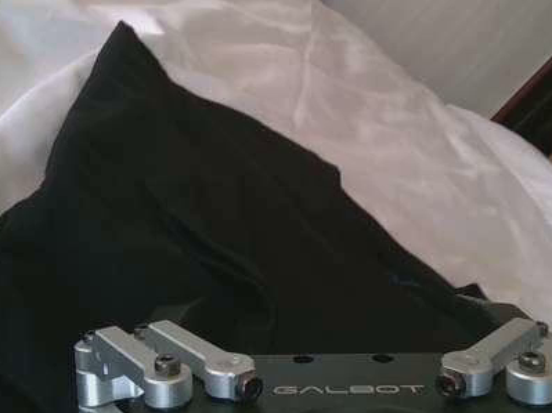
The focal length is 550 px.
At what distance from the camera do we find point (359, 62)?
0.995 metres

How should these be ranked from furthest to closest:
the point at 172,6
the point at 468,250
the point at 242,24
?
1. the point at 242,24
2. the point at 468,250
3. the point at 172,6

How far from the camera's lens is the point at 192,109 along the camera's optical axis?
1.133 feet

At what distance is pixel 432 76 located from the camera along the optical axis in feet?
11.568

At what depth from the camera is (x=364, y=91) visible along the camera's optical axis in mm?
836

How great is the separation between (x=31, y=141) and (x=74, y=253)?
0.073 meters

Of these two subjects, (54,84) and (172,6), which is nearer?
(54,84)

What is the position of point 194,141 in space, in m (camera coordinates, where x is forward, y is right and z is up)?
(0.320, -0.047, 0.038)

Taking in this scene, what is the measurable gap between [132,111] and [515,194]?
2.798 feet

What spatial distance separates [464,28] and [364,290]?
3446 mm

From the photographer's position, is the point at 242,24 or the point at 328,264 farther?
the point at 242,24

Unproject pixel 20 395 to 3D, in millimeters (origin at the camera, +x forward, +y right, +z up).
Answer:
(158, -71, -53)

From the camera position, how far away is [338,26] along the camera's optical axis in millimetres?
1218

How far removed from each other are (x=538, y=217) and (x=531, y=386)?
37.12 inches

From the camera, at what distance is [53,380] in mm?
163

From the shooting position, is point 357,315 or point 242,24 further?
point 242,24

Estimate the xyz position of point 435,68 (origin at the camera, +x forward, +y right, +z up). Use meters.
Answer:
(3.504, 1.048, 0.911)

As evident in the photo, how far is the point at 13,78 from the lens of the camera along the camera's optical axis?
0.868ft

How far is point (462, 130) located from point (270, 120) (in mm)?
843

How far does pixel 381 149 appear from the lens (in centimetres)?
62.0

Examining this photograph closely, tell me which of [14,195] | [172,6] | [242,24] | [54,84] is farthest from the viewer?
[242,24]

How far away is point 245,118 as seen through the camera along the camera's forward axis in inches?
15.24

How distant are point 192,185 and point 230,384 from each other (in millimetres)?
166
